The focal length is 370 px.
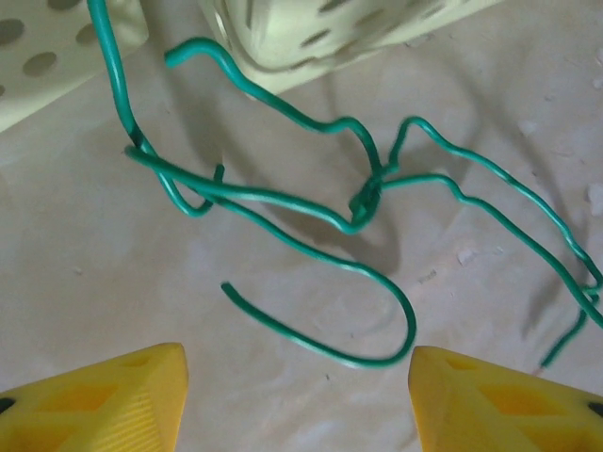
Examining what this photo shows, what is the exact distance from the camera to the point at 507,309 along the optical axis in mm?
138

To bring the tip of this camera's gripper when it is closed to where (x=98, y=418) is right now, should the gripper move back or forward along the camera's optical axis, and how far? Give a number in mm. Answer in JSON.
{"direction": "back", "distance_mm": 34}

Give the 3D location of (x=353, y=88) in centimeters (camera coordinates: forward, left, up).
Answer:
(12.8, -2.0, 4.9)

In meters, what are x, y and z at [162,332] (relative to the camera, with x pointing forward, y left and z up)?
(0.117, 0.042, -0.033)

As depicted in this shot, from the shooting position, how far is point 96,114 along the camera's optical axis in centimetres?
11.4

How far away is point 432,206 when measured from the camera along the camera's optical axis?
5.24 inches

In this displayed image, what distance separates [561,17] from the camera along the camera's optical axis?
0.142 m

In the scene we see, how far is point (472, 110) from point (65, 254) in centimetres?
14.7

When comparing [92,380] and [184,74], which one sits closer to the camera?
[92,380]

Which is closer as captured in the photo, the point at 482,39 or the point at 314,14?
the point at 314,14

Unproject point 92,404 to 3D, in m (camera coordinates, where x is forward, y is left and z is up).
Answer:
(0.074, 0.041, -0.035)

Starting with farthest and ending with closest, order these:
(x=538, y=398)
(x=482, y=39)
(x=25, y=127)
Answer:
1. (x=482, y=39)
2. (x=25, y=127)
3. (x=538, y=398)

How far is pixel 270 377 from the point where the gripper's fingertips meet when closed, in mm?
34

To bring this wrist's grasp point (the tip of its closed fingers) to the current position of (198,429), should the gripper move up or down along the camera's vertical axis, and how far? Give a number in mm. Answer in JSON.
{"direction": "down", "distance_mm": 31}

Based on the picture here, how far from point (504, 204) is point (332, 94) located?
76 millimetres

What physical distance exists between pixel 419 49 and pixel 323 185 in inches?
2.41

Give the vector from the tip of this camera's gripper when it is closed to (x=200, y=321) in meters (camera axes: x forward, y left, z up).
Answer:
(0.025, 0.031, 0.004)

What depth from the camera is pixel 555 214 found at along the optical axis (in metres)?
0.140

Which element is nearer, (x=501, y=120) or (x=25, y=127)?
(x=25, y=127)

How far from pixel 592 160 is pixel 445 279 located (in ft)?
0.256

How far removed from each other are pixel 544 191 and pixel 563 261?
0.028 meters

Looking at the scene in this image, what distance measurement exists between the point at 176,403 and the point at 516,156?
14.1cm

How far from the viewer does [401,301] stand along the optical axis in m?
0.130

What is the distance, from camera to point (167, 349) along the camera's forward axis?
0.282ft

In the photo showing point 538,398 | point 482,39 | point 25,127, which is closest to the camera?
point 538,398

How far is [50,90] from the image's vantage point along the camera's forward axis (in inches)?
4.05

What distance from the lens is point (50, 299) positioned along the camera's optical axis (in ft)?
0.366
